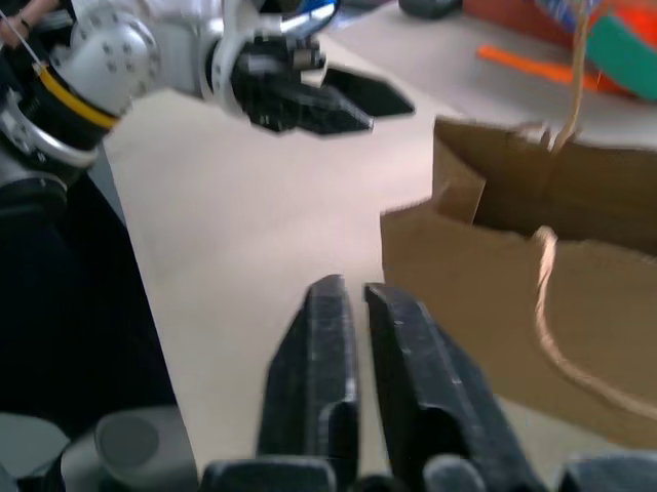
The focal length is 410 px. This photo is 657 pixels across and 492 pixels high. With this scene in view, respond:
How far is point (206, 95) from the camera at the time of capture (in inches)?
11.28

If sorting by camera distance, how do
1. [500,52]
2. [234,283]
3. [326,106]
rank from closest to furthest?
[326,106]
[234,283]
[500,52]

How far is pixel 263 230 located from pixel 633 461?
0.334 m

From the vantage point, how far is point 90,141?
295 mm

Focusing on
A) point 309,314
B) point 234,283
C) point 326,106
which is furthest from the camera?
point 234,283

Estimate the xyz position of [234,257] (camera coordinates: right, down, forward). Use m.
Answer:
(-0.077, 0.011, 0.351)

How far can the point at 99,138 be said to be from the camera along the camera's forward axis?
297mm

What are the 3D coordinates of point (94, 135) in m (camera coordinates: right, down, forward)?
(-0.166, -0.080, 0.292)

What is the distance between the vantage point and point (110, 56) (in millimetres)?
262

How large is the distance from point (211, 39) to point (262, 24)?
0.035m

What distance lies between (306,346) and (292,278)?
0.847 ft

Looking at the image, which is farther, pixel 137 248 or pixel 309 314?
pixel 137 248

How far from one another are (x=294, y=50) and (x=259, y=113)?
0.156ft

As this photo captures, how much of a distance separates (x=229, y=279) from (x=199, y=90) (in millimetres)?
147

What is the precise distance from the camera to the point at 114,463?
35.0cm

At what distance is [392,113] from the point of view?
27.6 cm

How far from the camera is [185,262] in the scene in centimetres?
35.7

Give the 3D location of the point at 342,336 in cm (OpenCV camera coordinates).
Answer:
(0.3, 1.6, 7.0)

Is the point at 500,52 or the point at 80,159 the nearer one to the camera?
the point at 80,159

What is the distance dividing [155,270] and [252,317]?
113 mm

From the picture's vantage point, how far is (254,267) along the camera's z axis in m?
0.340

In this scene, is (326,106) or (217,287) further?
(217,287)

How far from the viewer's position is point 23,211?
0.284 metres
